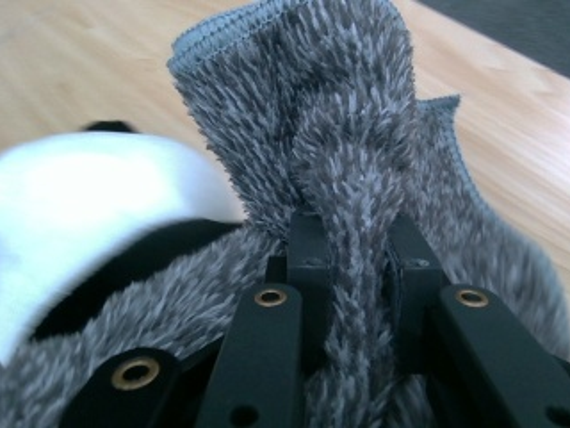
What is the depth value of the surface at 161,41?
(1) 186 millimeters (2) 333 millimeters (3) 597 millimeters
(2)

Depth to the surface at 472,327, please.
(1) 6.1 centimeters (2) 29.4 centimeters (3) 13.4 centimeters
(1)

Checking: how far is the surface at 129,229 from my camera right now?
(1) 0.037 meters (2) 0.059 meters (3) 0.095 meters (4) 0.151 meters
(4)

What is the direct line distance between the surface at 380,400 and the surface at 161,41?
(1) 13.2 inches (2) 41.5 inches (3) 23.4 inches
(1)

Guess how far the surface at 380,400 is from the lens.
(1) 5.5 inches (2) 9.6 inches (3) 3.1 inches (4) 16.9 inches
(3)

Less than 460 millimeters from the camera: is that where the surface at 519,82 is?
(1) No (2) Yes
(2)

